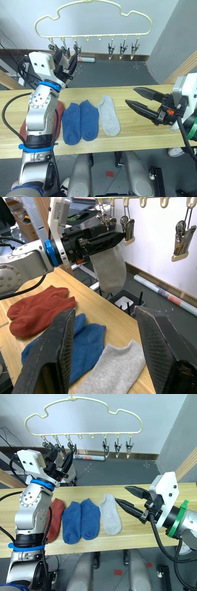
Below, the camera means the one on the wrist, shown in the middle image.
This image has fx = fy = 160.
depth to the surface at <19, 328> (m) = 0.394
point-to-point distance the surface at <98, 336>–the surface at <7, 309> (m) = 0.319
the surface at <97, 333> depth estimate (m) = 0.377
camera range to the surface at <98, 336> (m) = 0.371
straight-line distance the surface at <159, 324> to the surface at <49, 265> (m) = 0.242
